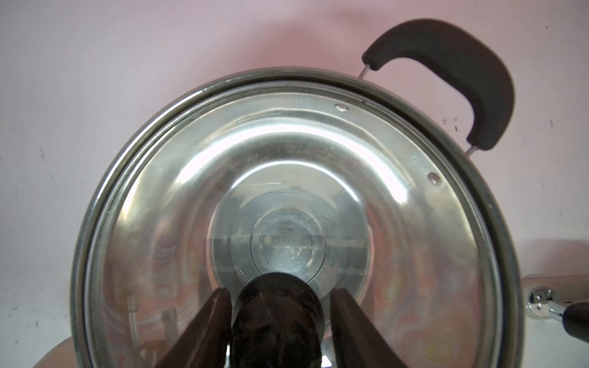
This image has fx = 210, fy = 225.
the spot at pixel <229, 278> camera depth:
23 centimetres
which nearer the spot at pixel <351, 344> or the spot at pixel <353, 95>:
the spot at pixel <351, 344>
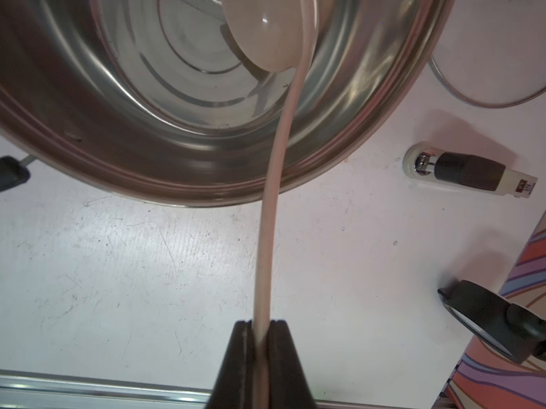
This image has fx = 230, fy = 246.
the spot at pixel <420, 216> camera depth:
30 centimetres
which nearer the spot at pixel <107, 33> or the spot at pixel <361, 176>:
the spot at pixel <107, 33>
